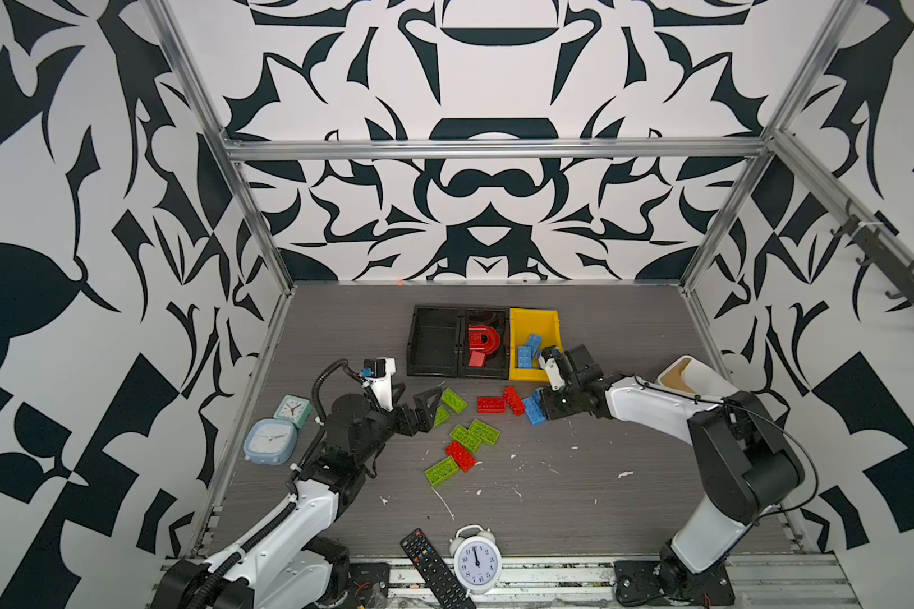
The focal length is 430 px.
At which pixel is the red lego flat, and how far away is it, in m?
(486, 405), 0.979 m
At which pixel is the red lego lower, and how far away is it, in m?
(465, 461), 0.888 m
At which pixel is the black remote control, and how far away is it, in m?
(431, 567), 0.759 m
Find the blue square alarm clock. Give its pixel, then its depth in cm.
(267, 441), 89.8 cm
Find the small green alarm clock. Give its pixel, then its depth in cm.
(297, 410), 95.9 cm
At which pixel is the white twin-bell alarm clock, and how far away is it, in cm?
(474, 549), 76.9 cm
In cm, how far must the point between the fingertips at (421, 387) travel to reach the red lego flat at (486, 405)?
20.9
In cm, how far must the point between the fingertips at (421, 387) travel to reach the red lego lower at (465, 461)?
19.3
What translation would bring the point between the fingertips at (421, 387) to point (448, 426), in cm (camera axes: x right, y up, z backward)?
4.7, -10.2, -11.5
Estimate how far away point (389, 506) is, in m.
0.850
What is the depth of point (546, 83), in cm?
86.6
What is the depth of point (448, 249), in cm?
119.0
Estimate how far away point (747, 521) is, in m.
0.478
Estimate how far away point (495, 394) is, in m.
1.011
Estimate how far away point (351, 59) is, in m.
0.827
